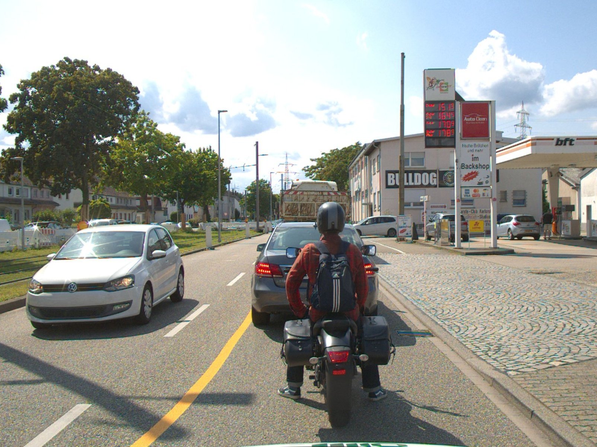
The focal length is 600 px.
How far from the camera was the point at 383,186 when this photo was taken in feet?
162

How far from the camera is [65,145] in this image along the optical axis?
132 feet

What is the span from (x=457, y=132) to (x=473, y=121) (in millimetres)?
797

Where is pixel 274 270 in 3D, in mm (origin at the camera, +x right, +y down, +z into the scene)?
(-309, 596, 7979)

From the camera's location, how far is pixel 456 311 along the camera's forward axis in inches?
385

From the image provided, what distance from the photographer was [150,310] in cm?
951

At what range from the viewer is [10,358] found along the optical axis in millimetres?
7116

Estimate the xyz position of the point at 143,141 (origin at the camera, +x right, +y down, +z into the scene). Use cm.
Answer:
(-1494, -754, 5892)

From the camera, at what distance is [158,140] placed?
57.7m

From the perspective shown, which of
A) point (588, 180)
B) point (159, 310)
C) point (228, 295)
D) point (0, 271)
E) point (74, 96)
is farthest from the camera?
point (588, 180)

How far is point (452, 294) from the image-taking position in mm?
11768

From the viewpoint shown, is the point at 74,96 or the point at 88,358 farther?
the point at 74,96

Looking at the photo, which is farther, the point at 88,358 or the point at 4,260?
the point at 4,260

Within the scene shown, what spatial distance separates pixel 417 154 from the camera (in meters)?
49.4

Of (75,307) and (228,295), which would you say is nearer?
(75,307)

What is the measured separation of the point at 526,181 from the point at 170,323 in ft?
184

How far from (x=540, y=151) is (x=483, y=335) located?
894 inches

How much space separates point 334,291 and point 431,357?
284 centimetres

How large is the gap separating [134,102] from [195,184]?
31.5 meters

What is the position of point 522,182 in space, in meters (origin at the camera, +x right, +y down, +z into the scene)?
(22.29, -3.93, 59.04)

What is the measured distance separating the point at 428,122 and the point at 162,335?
19.5m

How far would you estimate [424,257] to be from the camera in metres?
22.0

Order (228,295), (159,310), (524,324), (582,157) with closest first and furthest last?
(524,324) < (159,310) < (228,295) < (582,157)
